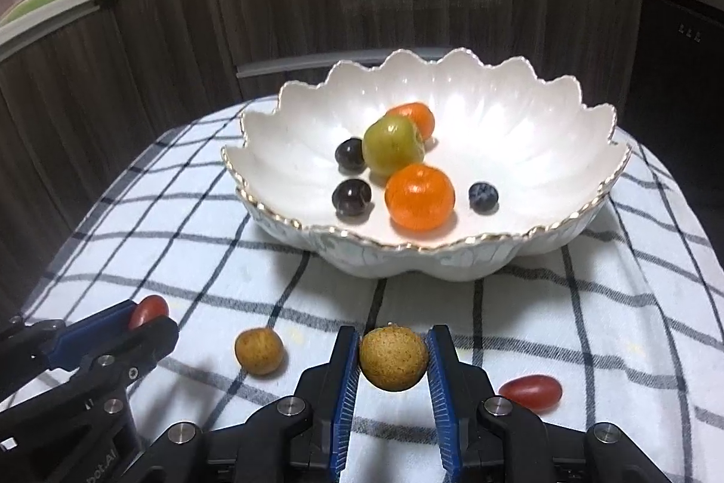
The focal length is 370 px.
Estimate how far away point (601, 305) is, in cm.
18.7
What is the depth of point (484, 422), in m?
0.071
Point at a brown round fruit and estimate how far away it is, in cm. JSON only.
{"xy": [394, 359], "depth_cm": 10.7}
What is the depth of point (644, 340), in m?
0.164
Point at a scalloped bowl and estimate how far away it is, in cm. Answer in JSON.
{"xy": [567, 238], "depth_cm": 17.8}
